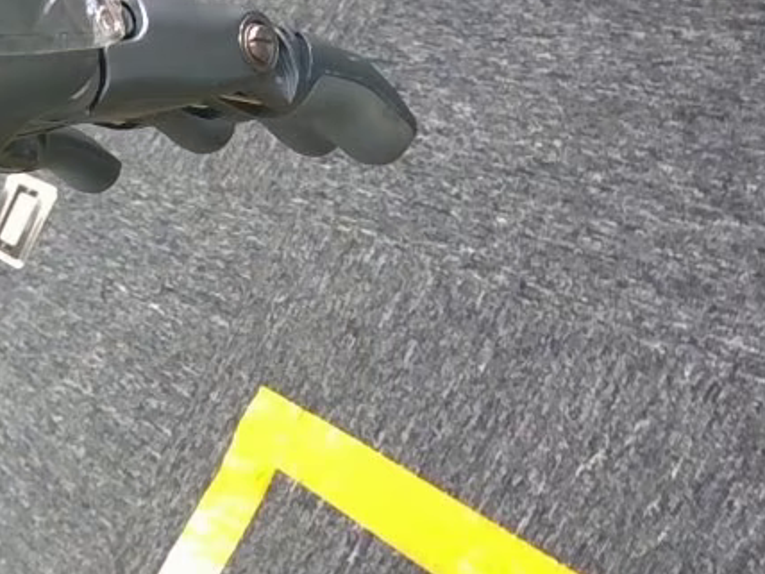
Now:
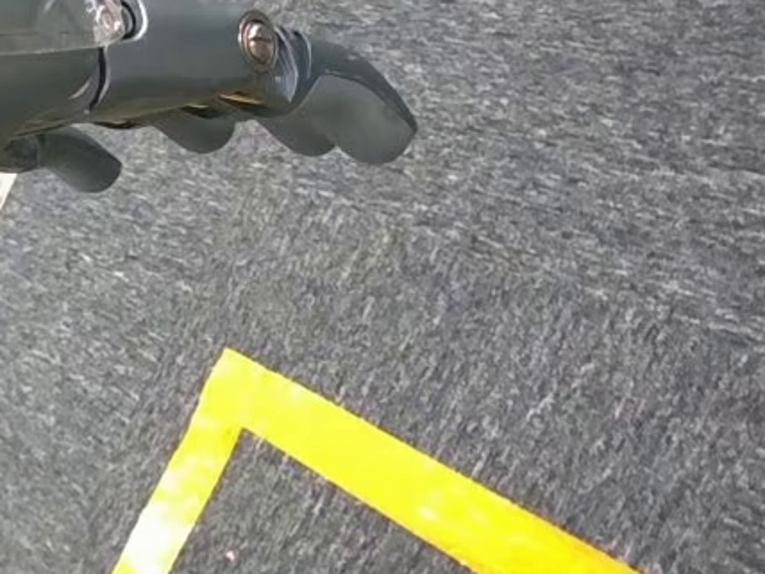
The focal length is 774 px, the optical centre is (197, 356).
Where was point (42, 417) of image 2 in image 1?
[71, 448]
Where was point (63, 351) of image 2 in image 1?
[95, 382]
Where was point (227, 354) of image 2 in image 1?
[263, 393]
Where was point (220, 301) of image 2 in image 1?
[257, 338]
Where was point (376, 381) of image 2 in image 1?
[417, 428]
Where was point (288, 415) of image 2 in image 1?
[324, 459]
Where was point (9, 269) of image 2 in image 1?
[43, 296]
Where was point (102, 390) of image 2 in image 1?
[134, 424]
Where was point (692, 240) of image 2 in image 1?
[758, 295]
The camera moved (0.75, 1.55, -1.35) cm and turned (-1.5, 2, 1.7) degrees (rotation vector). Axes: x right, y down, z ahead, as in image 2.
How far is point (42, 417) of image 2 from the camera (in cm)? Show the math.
In image 1: (71, 448)
Lens distortion: small
With the camera's turn undone = (71, 448) rotated by (1.5, -2, -1.7) degrees = (46, 432)
Disparity in y = 432 − 417 = 15 px
Pixels from centre = 432 − 356 = 76 px
Depth = (focal length × move down − pixels from centre × move ahead) ÷ disparity = (774 × 1.55 − 76 × (-1.35)) ÷ 15 = (1199.7 − (-102.6)) ÷ 15 = 1302.3 ÷ 15 = 86.8 cm
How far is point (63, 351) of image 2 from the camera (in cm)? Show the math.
In image 1: (95, 382)
Lens distortion: small
With the camera's turn undone = (95, 382) rotated by (1.5, -2, -1.7) degrees = (68, 365)
Disparity in y = 365 − 351 = 14 px
Pixels from centre = 365 − 356 = 9 px
Depth = (focal length × move down − pixels from centre × move ahead) ÷ disparity = (774 × 1.55 − 9 × (-1.35)) ÷ 14 = (1199.7 − (-12.15)) ÷ 14 = 1211.85 ÷ 14 = 86.6 cm
